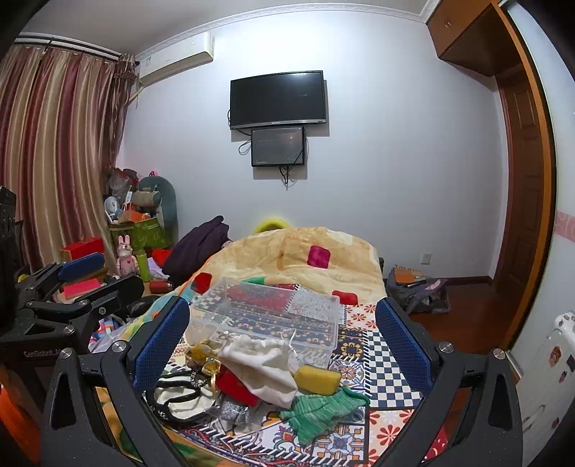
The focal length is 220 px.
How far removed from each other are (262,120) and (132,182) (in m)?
1.35

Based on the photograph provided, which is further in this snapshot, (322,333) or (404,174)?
(404,174)

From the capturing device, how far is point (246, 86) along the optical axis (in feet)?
4.58

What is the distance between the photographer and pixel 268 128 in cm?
147.1

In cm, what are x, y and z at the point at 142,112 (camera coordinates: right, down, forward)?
(-141.3, -129.1, 167.5)

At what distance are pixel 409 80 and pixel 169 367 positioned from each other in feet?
6.89

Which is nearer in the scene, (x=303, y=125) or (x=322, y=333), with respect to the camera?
(x=322, y=333)

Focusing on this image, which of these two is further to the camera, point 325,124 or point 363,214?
point 363,214

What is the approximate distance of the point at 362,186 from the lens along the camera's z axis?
152.7 centimetres

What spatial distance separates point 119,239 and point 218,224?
2.023 feet

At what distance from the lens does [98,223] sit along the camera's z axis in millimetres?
1418

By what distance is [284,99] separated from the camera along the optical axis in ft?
4.54

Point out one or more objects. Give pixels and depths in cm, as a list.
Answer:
- yellow sponge (318, 377): 26.1 cm
- green knit (320, 408): 21.8 cm

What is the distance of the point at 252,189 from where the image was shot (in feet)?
5.56

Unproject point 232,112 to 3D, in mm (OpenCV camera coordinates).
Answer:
(-372, -965, 1478)

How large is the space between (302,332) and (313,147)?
1.41 meters

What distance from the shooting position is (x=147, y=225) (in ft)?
5.15

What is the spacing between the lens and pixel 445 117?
3.973ft
